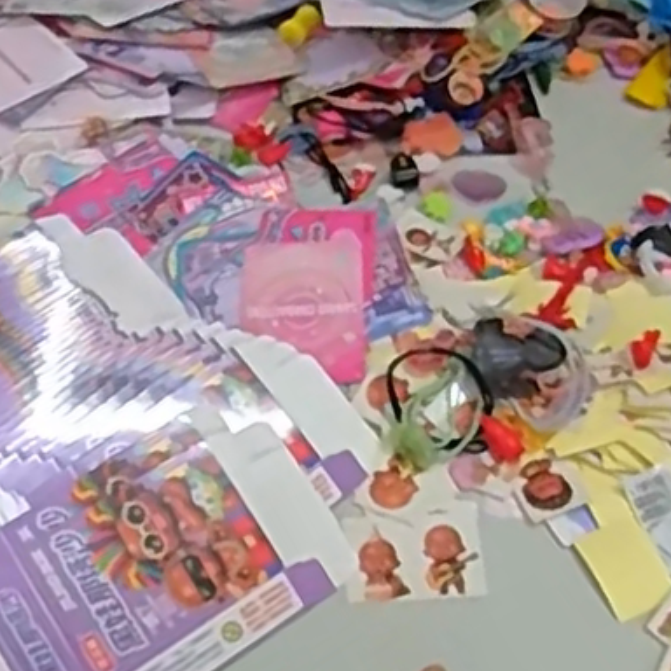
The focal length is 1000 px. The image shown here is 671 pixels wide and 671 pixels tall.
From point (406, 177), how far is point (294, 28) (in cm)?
15.1

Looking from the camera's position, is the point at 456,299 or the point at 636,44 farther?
the point at 636,44

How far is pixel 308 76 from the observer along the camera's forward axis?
622 mm

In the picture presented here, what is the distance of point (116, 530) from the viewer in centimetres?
40.2

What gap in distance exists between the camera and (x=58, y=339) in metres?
0.44

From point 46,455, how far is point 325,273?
17.6 cm

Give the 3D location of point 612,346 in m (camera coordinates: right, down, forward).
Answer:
(0.132, 0.006, 0.479)

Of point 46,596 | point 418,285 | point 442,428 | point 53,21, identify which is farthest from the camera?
point 53,21

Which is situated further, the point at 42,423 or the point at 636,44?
the point at 636,44

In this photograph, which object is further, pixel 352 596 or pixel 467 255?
pixel 467 255

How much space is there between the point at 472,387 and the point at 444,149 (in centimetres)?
18.6

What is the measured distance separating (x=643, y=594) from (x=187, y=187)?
0.32 m

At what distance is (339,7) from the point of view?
0.61 meters

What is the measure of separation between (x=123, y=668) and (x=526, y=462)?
0.650ft

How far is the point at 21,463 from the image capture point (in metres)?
0.41

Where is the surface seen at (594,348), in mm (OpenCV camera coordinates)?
(124, 6, 480)

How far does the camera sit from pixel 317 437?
0.45 meters

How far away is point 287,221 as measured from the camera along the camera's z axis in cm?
53.9

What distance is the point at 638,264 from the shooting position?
1.707 feet

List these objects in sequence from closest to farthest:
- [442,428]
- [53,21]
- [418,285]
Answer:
1. [442,428]
2. [418,285]
3. [53,21]

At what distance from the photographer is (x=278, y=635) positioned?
40.8 centimetres

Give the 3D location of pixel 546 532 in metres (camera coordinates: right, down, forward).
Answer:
(0.093, 0.087, 0.438)

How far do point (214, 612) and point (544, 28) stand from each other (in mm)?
412
